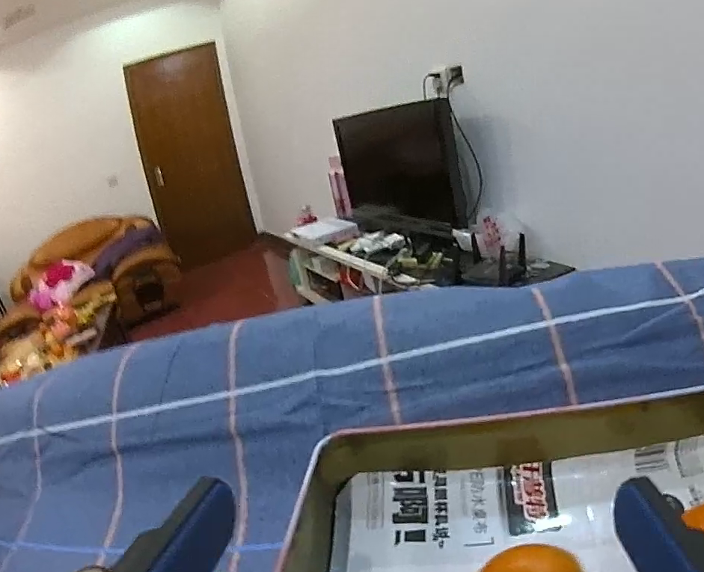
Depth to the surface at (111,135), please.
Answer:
Around 3625 millimeters.
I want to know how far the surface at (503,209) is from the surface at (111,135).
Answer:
roughly 3661 millimeters
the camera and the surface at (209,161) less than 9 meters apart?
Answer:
yes
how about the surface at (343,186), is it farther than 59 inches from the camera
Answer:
yes
